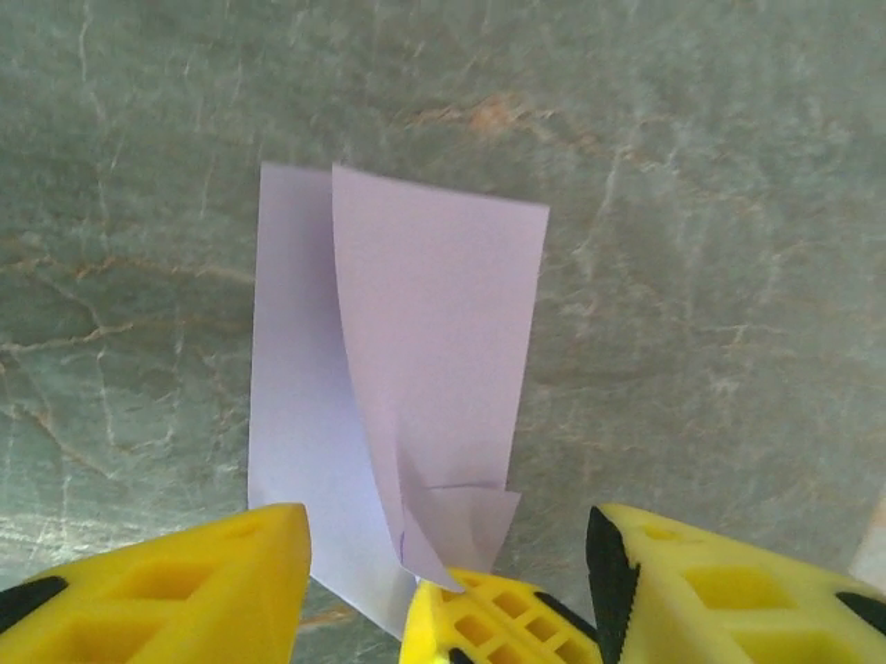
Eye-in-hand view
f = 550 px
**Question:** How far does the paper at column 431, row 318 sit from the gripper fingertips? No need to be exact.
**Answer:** 0.09 metres

